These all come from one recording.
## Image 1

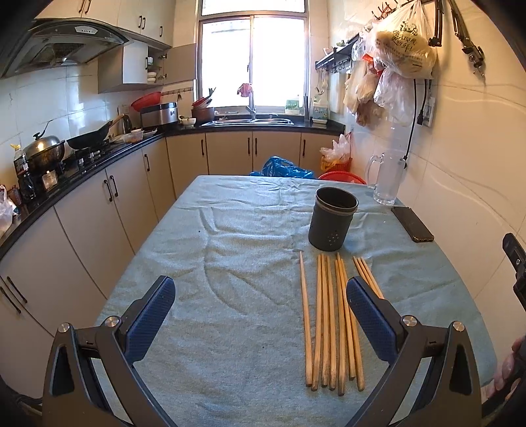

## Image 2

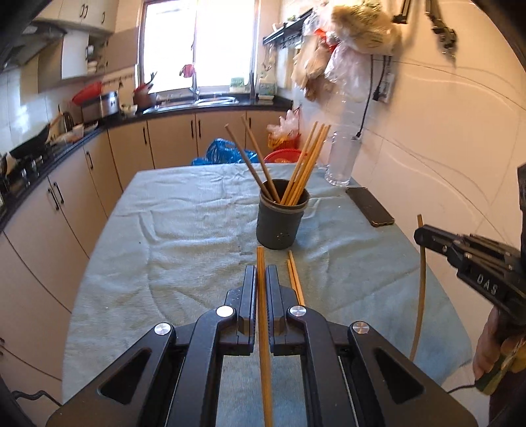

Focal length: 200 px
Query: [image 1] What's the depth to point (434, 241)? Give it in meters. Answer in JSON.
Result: {"answer_m": 0.39}
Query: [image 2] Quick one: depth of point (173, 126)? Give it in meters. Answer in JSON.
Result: {"answer_m": 1.25}
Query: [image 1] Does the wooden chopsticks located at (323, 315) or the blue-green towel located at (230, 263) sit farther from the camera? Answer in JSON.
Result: {"answer": "blue-green towel"}
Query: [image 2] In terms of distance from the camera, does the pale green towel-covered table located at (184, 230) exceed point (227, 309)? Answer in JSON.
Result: {"answer": true}
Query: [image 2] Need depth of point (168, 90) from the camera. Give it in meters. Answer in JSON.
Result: {"answer_m": 1.52}
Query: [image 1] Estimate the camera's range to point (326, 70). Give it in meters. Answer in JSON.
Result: {"answer_m": 1.44}
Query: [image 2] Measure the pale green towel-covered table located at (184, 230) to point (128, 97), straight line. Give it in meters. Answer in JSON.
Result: {"answer_m": 1.89}
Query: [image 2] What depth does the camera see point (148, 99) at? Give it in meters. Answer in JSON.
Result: {"answer_m": 1.32}
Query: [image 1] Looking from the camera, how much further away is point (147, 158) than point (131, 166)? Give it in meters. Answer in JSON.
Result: {"answer_m": 0.18}
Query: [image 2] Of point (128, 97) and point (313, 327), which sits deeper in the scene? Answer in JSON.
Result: {"answer": "point (128, 97)"}
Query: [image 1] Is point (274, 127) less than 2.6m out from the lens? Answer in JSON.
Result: {"answer": true}
